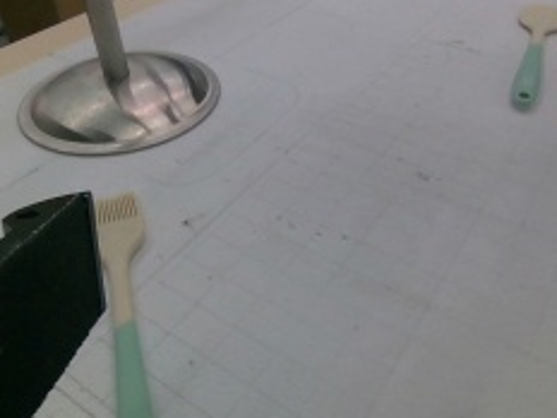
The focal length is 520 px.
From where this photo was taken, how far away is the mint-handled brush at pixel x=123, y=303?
approx. 25.1 cm
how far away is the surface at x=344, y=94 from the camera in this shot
approx. 39.7 cm
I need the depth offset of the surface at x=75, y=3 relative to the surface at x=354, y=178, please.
approx. 124.0 cm
